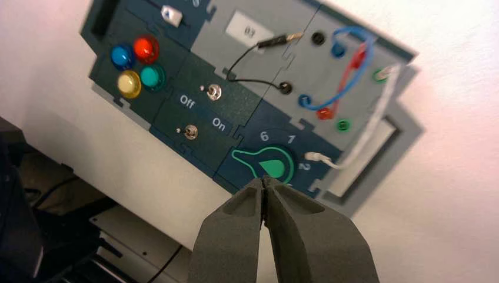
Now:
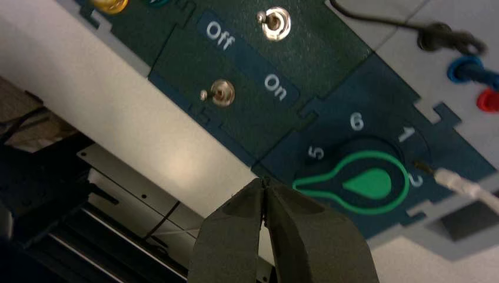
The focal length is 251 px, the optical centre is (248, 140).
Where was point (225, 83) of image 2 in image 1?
[191, 126]
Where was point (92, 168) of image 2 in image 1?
[101, 230]
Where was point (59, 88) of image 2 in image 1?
[87, 157]
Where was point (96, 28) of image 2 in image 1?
[121, 107]
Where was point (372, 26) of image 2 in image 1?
[258, 87]
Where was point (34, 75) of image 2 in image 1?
[70, 151]
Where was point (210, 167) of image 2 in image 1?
[195, 202]
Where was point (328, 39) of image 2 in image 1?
[239, 95]
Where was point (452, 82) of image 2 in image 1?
[302, 108]
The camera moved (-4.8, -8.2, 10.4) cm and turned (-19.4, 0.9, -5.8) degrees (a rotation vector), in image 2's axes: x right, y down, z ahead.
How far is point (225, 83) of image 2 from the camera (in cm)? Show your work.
Same point in image 1: (191, 126)
Lens distortion: small
With the camera's turn undone = (191, 126) rotated by (19.4, -0.9, 5.8) degrees = (188, 29)
Shift in y = 29 − 83 = -54 px
Pixels from centre = 29 − 140 = -111 px
Depth = (focal length × move down − pixels from centre × move ahead) ÷ shift = (251 × (-8.2) − (-111) × 10.4) ÷ (-54) = (-2058.2 − (-1154.4)) ÷ (-54) = -903.8 ÷ (-54) = 16.7 cm
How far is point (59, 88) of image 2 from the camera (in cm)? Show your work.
Same point in image 1: (87, 157)
Lens distortion: small
With the camera's turn undone = (87, 157) rotated by (19.4, -0.9, 5.8) degrees = (77, 52)
Shift in y = 52 − 88 = -36 px
Pixels from centre = 52 − 140 = -88 px
Depth = (focal length × move down − pixels from centre × move ahead) ÷ shift = (251 × (-8.2) − (-88) × 10.4) ÷ (-36) = (-2058.2 − (-915.2)) ÷ (-36) = -1143 ÷ (-36) = 31.8 cm
